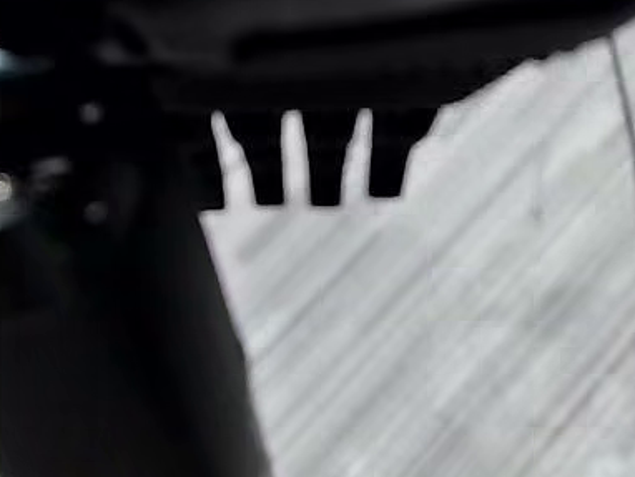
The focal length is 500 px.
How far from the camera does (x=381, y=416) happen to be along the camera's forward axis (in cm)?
62.5

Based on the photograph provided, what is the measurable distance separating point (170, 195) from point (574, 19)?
5.7cm

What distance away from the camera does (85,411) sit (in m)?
0.07

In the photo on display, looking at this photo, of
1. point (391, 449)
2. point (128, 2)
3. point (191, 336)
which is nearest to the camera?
point (128, 2)

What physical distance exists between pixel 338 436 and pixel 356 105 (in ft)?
2.00

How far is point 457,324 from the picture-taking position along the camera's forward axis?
2.112ft

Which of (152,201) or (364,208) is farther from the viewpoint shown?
(364,208)

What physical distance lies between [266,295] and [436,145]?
0.33m

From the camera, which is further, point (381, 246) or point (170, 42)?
point (381, 246)

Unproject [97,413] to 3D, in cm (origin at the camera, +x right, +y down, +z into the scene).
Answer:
(-3.2, 2.5, 7.5)

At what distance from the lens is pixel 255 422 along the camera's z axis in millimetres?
105

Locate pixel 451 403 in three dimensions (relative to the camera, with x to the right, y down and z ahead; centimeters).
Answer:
(16.0, 19.6, 61.5)

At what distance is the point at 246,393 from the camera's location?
3.96 inches

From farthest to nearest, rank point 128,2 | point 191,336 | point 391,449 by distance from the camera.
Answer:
point 391,449
point 191,336
point 128,2

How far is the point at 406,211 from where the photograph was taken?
706mm

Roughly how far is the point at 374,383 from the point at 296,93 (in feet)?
1.99

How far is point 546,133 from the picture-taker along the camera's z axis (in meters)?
0.70

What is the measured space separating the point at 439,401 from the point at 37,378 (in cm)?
60.6

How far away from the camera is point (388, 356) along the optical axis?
647 millimetres

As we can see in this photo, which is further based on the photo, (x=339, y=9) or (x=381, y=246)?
(x=381, y=246)

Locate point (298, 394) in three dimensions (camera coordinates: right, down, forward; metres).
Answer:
(-0.025, 0.198, 0.654)

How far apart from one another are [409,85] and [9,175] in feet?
0.18

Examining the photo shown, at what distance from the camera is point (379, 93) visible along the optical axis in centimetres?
7.2
